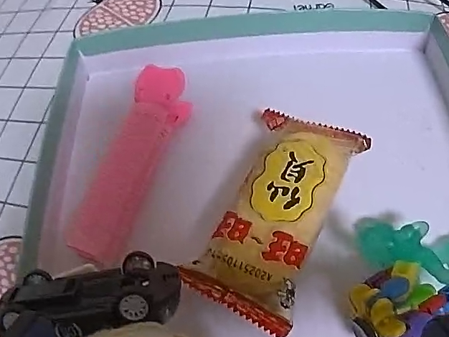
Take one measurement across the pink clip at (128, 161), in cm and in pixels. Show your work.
Real size: about 2.7 cm
Edge pixels: (106, 151), (155, 174)
Size in the image = sqrt((155 - 106)^2 + (174 - 151)^2) = 54 px
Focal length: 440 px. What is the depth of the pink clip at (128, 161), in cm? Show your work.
Distance = focal length * real size / size in the image = 440 * 2.7 / 54 = 22.0 cm
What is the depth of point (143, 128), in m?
0.218
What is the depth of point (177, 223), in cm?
21.5
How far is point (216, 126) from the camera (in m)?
0.243
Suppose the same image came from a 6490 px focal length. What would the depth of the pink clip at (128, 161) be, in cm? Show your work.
Distance = focal length * real size / size in the image = 6490 * 2.7 / 54 = 324.5 cm
